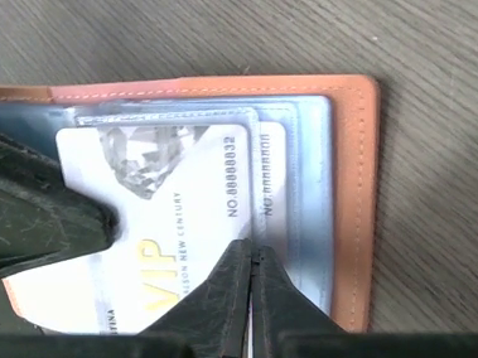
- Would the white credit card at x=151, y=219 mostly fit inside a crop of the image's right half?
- no
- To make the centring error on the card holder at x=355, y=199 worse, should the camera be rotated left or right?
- left
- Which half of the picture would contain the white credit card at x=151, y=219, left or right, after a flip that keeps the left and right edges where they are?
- left
